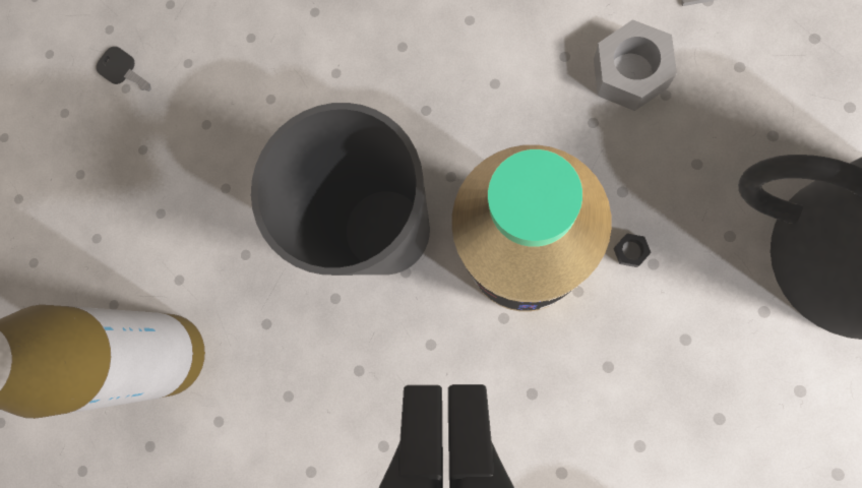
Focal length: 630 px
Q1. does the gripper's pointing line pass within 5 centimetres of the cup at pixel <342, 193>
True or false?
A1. False.

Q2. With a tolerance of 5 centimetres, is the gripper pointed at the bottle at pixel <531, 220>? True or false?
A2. True.

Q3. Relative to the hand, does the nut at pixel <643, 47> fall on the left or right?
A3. right

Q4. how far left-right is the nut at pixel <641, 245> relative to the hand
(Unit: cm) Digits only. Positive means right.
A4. 10.8

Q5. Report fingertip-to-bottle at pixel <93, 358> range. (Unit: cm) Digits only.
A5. 20.5

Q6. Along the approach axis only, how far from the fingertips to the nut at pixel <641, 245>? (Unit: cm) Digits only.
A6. 20.2

